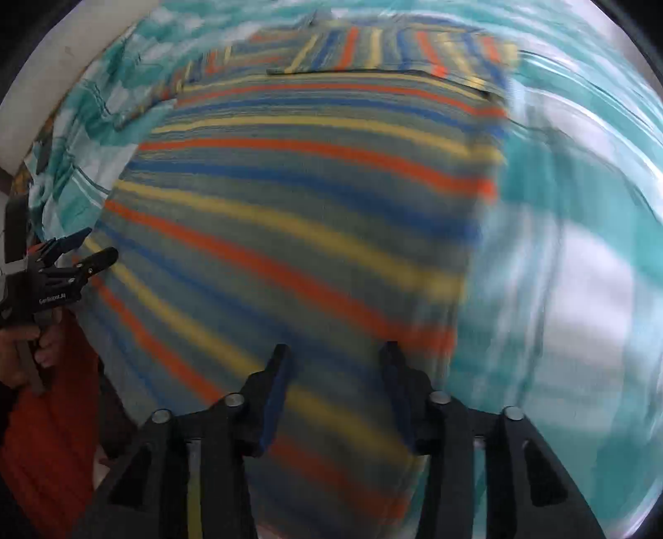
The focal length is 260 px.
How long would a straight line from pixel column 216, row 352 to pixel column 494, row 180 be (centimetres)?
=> Approximately 16.9 centimeters.
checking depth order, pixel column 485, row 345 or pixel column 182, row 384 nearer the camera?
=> Pixel column 485, row 345.
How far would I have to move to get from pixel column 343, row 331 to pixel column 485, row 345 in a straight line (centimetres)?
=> Approximately 6.2 centimeters.
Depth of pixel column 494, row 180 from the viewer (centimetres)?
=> Approximately 10.6 centimeters.
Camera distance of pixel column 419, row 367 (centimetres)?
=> Approximately 9.5 centimeters.
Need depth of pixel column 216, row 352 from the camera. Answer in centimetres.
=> Approximately 11.9 centimeters.
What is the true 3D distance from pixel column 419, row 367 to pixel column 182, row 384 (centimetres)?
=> Approximately 12.5 centimeters.
